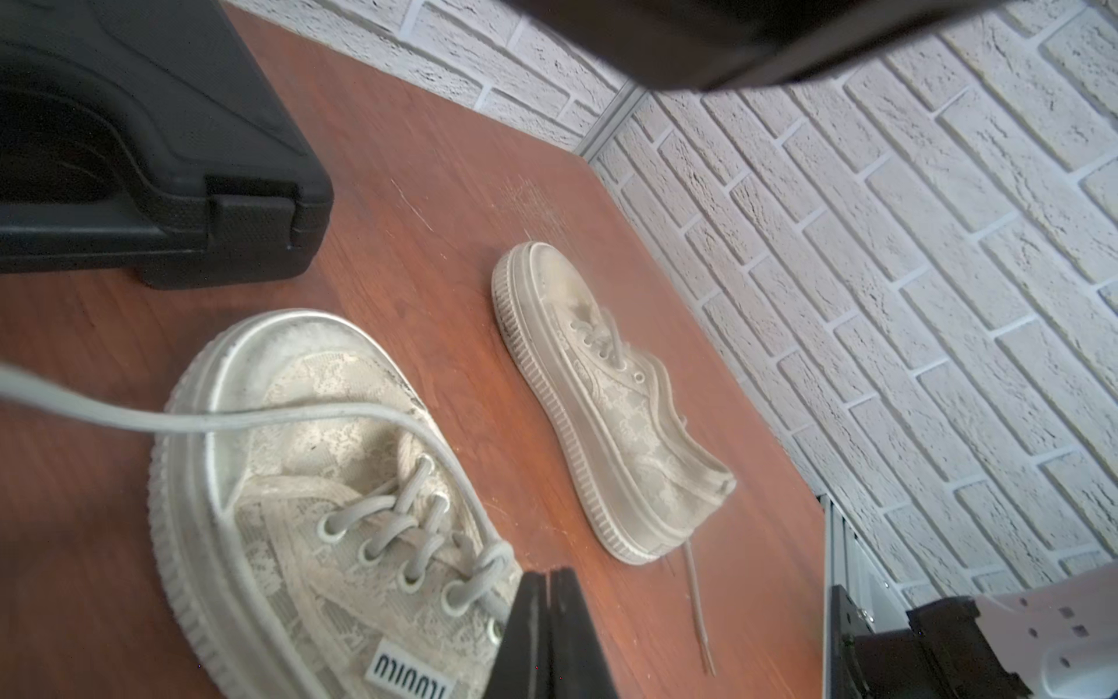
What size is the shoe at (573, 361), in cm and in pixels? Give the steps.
Physical size ≈ 23.0 cm
Opposite edges: (505, 254), (686, 540)
Size in the image = √((686 − 505)² + (540 − 254)²) = 338 px
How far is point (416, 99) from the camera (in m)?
0.422
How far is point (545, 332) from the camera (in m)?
0.284
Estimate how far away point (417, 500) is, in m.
0.146
